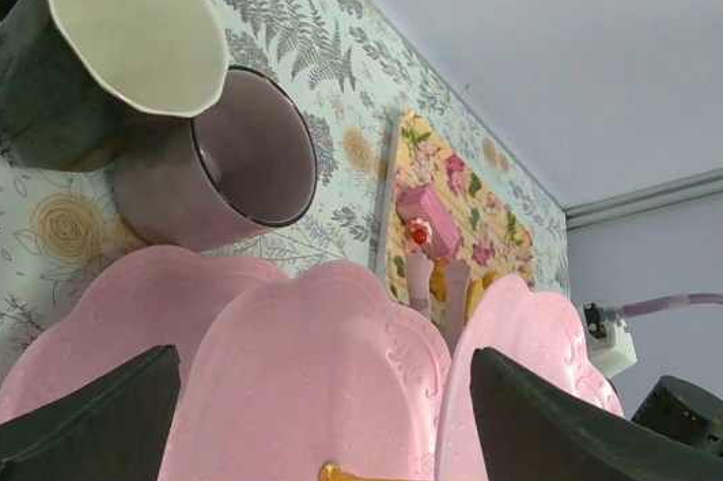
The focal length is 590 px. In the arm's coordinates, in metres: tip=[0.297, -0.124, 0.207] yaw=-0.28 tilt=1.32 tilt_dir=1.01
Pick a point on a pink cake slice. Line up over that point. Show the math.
Pink cake slice: at (417, 204)
Where the gripper would land: (21, 413)
Offset right in the picture ≈ 0.306 m
Offset up in the picture ≈ 0.213 m
Picture right, in the arm's axes = (cos(yaw), sin(yaw)) = (cos(-0.28), sin(-0.28)) = (0.961, -0.276)
Picture up, in the arm's axes = (-sin(yaw), cos(yaw)) = (0.276, 0.961)
Move = offset right × picture right + offset up × picture up = 0.306 × (0.961, -0.276) + 0.213 × (0.276, 0.961) = (0.353, 0.120) m
Target = tip + move = (0.297, -0.124) + (0.353, 0.120) = (0.650, -0.004) m
Distance to move = √(0.353² + 0.120²) = 0.373 m
Lined up before moving (within 0.02 m)? 0.373 ≥ 0.02, so no
